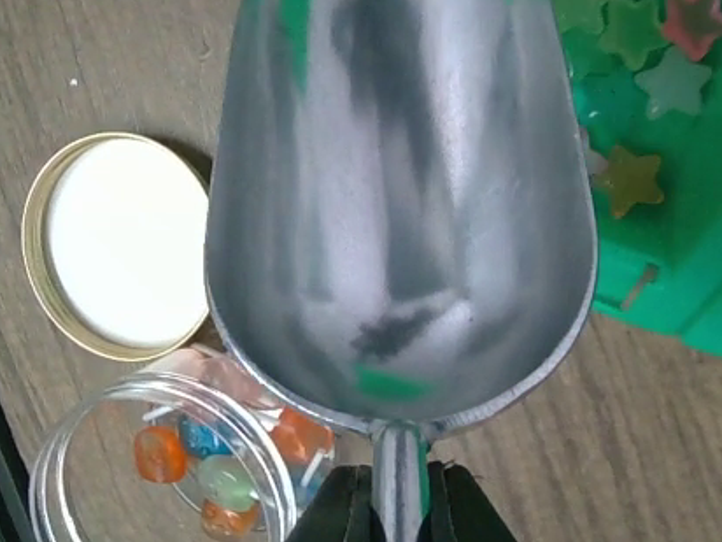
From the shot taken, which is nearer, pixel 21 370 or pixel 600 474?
pixel 600 474

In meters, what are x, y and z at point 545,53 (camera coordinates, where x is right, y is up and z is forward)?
(0.031, 0.036, 0.111)

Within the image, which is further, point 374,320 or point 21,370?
point 21,370

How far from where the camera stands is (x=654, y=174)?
20.3 centimetres

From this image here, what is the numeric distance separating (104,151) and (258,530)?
0.158m

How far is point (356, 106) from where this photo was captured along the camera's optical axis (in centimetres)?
11.1

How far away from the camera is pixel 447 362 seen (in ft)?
0.310

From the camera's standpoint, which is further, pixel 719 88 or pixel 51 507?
pixel 51 507

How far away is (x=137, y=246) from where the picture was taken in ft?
0.861

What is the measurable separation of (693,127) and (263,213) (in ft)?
0.498

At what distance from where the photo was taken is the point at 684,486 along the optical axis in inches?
8.78

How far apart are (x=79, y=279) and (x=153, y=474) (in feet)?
0.267

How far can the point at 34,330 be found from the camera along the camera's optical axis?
28.9cm

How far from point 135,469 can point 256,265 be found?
0.707 ft

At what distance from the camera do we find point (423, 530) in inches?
3.06

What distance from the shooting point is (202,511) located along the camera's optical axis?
0.264 m

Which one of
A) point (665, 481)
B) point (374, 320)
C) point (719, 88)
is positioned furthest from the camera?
point (665, 481)

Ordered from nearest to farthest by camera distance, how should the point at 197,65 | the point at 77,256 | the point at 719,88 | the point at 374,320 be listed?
the point at 374,320, the point at 719,88, the point at 197,65, the point at 77,256

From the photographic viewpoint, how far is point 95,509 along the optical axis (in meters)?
0.295

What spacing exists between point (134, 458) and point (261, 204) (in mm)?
214

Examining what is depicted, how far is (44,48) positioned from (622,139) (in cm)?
21.6

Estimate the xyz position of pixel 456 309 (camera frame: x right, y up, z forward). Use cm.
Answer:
(1.4, -0.5, 9.8)

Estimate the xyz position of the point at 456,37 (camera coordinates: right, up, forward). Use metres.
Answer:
(0.016, 0.039, 0.113)
